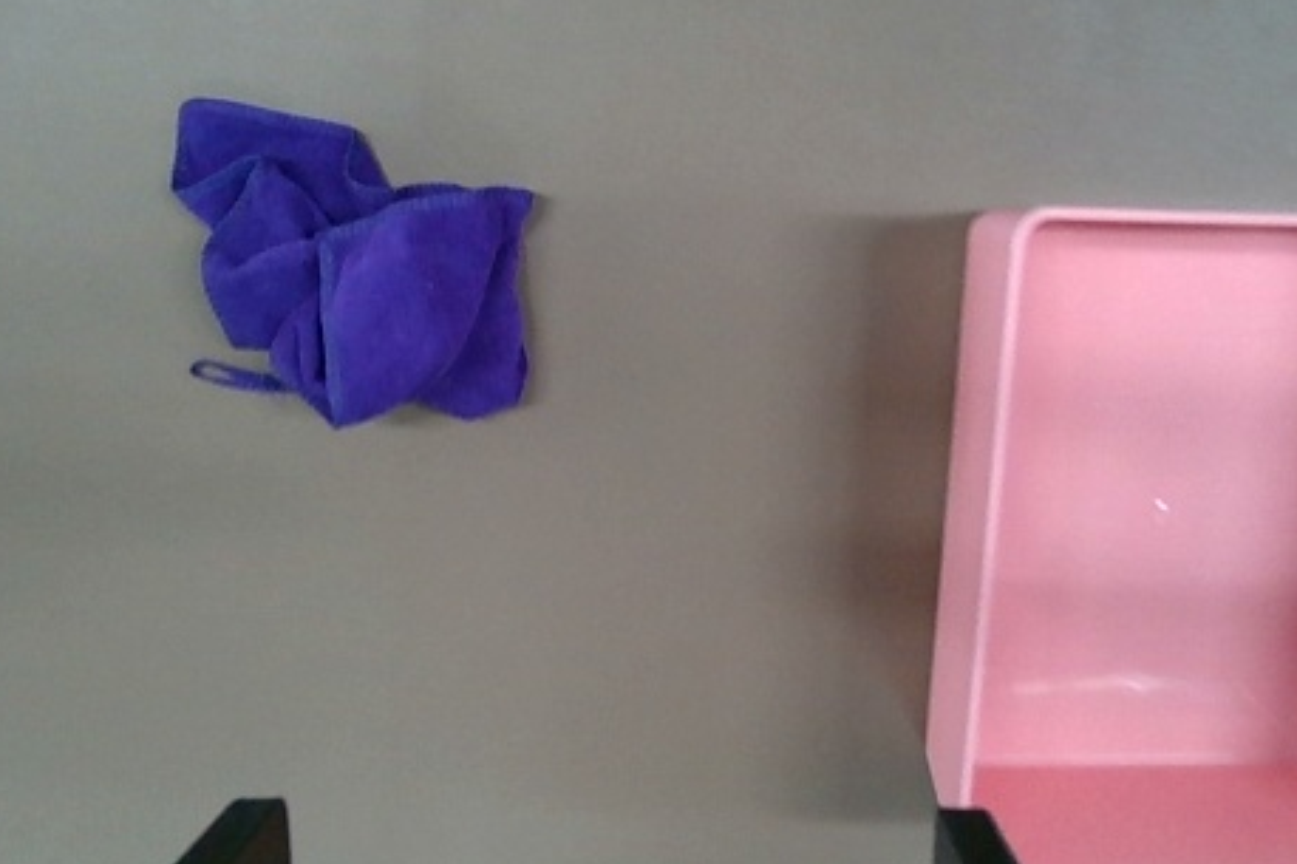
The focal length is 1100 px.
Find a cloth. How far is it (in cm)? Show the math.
Position in the image: (378, 290)
Edges: (202, 260), (516, 271)
Size in the image = √((516 - 202)² + (271 - 260)²) = 314 px
Physical size ≈ 14.2 cm
Depth = focal length · physical size / size in the image = 1100 · 14.2 / 314 = 49.7 cm
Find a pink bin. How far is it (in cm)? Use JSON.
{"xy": [1258, 440], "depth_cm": 56.4}
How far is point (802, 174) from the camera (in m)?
0.519
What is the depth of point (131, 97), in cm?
50.0
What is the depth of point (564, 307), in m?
0.534
